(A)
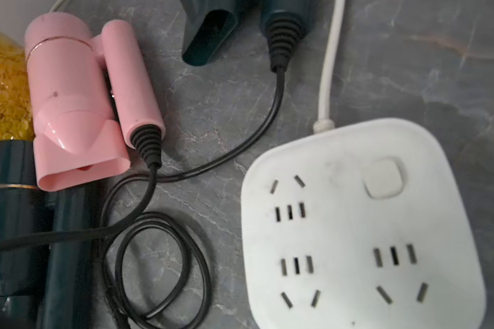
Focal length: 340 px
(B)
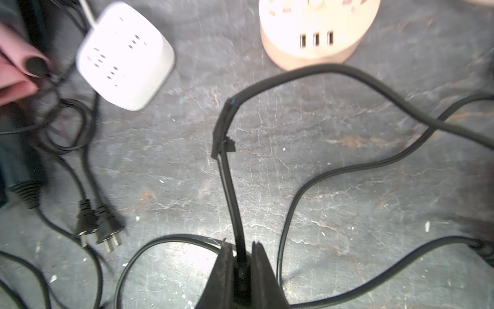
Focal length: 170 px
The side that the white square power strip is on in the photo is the left.
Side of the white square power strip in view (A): right.
